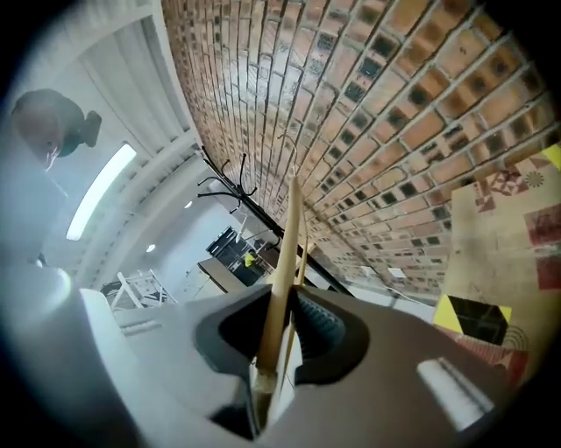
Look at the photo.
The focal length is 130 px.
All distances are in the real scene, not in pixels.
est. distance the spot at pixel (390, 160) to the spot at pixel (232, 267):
6.344 m
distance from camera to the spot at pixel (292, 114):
0.403 m
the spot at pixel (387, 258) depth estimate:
0.614 m
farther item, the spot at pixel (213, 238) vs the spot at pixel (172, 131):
the spot at pixel (213, 238)
